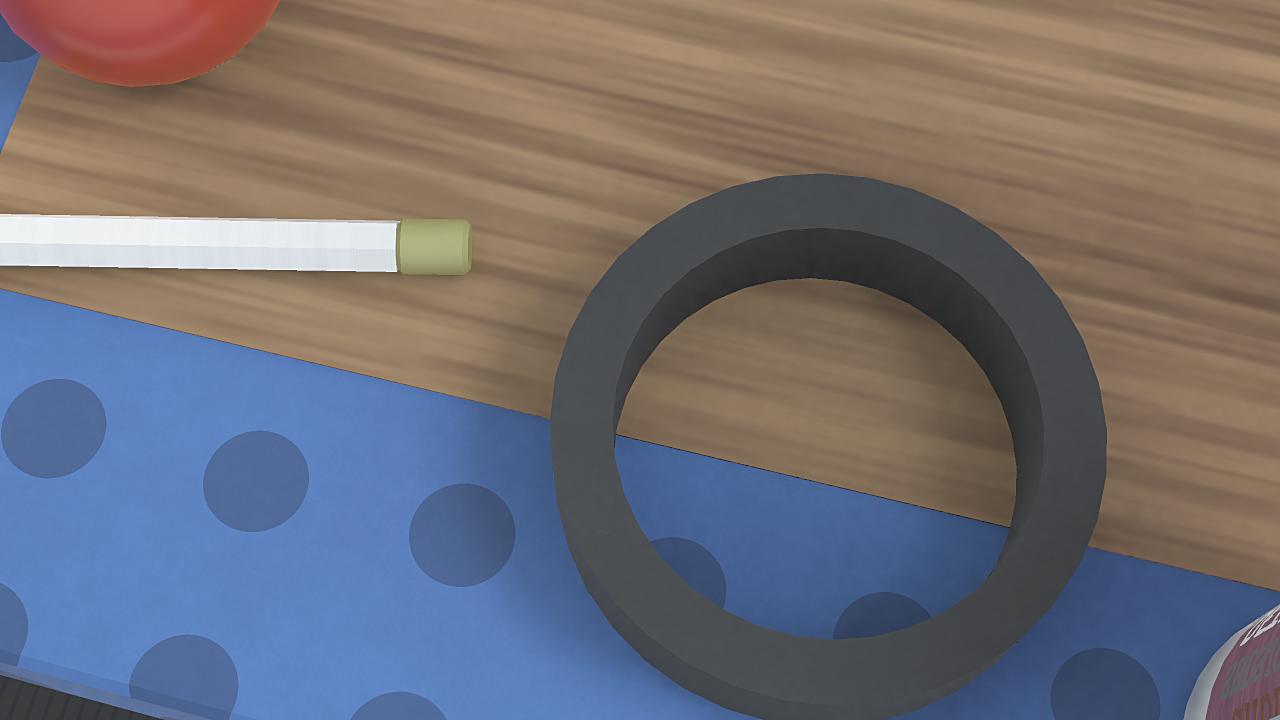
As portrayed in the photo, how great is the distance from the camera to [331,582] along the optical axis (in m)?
0.334

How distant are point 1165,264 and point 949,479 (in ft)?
0.207

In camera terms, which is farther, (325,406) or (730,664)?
(325,406)

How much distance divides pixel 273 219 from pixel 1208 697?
0.193 meters

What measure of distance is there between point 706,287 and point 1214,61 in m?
0.119

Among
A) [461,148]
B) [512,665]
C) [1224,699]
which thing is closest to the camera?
[1224,699]

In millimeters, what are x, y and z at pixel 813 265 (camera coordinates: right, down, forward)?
(33, -18, 348)

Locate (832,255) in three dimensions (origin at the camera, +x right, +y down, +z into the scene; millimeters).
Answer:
(36, -20, 343)

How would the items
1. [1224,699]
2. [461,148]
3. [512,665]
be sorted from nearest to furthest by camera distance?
[1224,699], [512,665], [461,148]

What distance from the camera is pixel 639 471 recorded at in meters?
0.341

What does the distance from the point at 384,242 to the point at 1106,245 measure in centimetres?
14.1

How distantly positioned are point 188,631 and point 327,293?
70mm

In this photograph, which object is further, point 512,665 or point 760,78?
point 760,78

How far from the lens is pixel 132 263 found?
348mm

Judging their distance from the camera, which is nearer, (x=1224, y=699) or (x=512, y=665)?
(x=1224, y=699)

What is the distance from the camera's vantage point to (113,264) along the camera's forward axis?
348 mm

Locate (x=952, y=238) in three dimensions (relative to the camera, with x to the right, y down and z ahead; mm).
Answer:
(57, -22, 331)

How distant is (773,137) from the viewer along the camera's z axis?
365 millimetres

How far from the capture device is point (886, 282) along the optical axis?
0.349 meters

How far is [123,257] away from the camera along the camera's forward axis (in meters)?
0.347

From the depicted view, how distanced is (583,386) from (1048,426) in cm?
8.2

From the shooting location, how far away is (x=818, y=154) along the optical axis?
0.364 m

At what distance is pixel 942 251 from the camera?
13.01 inches
